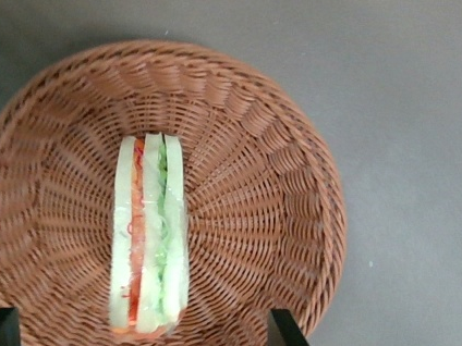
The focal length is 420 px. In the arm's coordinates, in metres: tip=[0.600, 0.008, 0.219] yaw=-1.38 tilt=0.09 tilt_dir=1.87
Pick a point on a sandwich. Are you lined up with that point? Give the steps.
Sandwich: pixel (145, 236)
Going straight down, the gripper lands at: (177, 219)
Offset right in the picture ≈ -0.020 m
Offset up in the picture ≈ -0.008 m
Picture right, in the arm's axes = (cos(yaw), sin(yaw)) = (cos(-1.38), sin(-1.38)) = (0.190, -0.982)
Picture up, in the arm's axes = (-sin(yaw), cos(yaw)) = (0.982, 0.190)
Move = offset right · picture right + offset up · picture up = -0.020 · (0.190, -0.982) + (-0.008) · (0.982, 0.190) = (-0.012, 0.018) m
New position = tip + move = (0.600, 0.008) + (-0.012, 0.018) = (0.588, 0.026) m
Length of the move = √((-0.012)² + 0.018²) = 0.022 m
Lined up (within 0.02 m)? 0.022 ≥ 0.02, so no
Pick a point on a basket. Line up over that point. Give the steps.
Basket: pixel (284, 175)
Going straight down, the gripper lands at: (177, 219)
Offset right in the picture ≈ 0.084 m
Offset up in the picture ≈ 0.022 m
Picture right, in the arm's axes = (cos(yaw), sin(yaw)) = (cos(-1.38), sin(-1.38)) = (0.190, -0.982)
Picture up, in the arm's axes = (-sin(yaw), cos(yaw)) = (0.982, 0.190)
Move = offset right · picture right + offset up · picture up = 0.084 · (0.190, -0.982) + 0.022 · (0.982, 0.190) = (0.038, -0.078) m
New position = tip + move = (0.600, 0.008) + (0.038, -0.078) = (0.638, -0.070) m
Length of the move = √(0.038² + (-0.078)²) = 0.087 m
Lined up before moving (within 0.02 m)? 0.087 ≥ 0.02, so no
